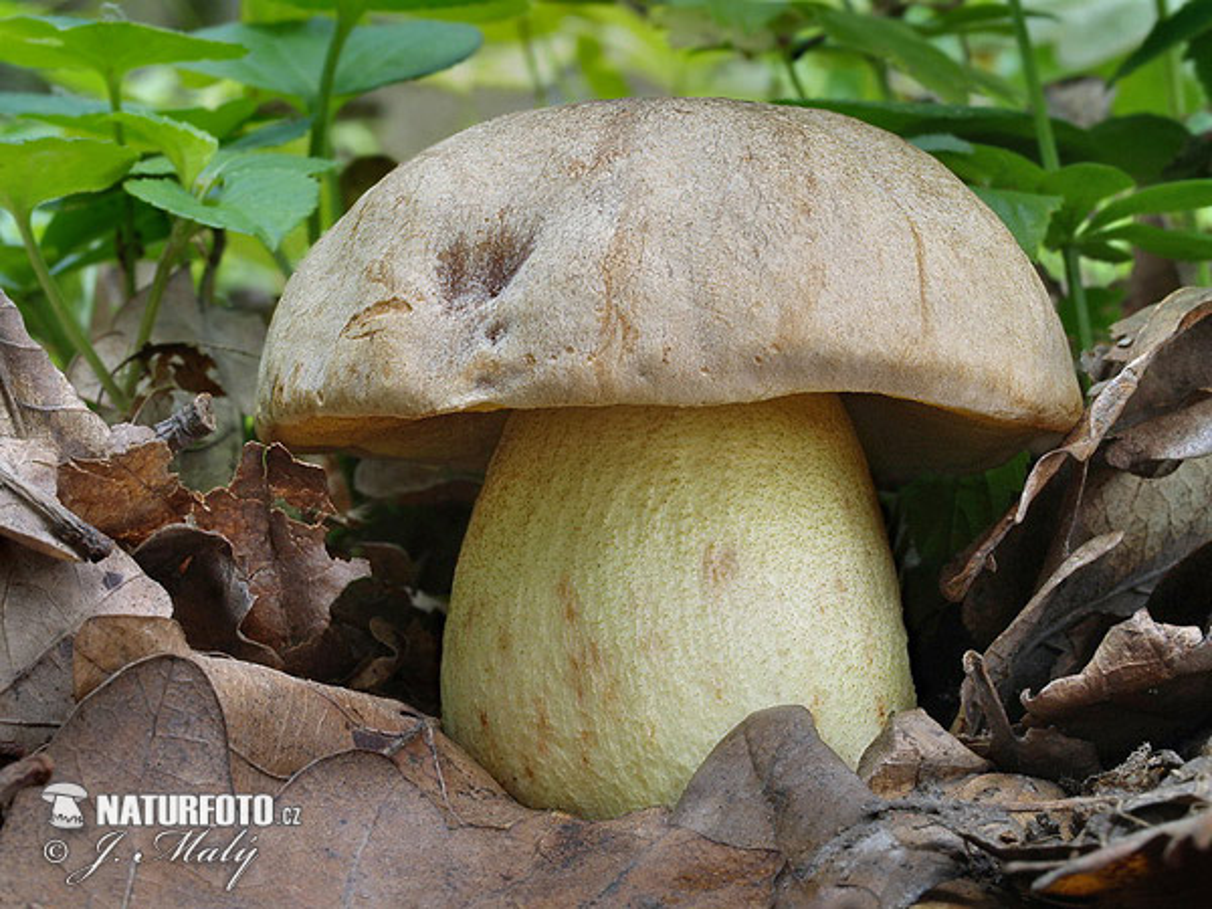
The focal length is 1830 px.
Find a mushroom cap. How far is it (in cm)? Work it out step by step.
Pixel: (669, 287)
Edge pixels: (287, 287), (1039, 287)
Size in pixels = 1039 − 287 = 752 px
True size ≈ 9.2 cm
Depth = focal length × true size / size in pixels = 1830 × 9.2 / 752 = 22.4 cm
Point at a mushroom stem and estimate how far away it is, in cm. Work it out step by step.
Pixel: (669, 596)
Edge pixels: (443, 689), (875, 512)
Size in pixels = √((875 − 443)² + (689 − 512)²) = 467 px
True size ≈ 6.1 cm
Depth = focal length × true size / size in pixels = 1830 × 6.1 / 467 = 23.9 cm
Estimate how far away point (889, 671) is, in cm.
24.6
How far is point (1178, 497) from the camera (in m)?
0.251
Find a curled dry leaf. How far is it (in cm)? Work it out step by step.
Pixel: (249, 560)
Edge pixels: (156, 457), (346, 669)
Size in pixels = √((346 − 156)² + (669 − 457)²) = 285 px
True size ≈ 3.8 cm
Depth = focal length × true size / size in pixels = 1830 × 3.8 / 285 = 24.4 cm
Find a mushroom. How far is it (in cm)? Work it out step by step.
Pixel: (669, 415)
Edge pixels: (475, 512), (1015, 245)
Size in pixels = √((1015 − 475)² + (512 − 245)²) = 602 px
True size ≈ 7.6 cm
Depth = focal length × true size / size in pixels = 1830 × 7.6 / 602 = 23.1 cm
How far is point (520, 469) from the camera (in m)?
0.251
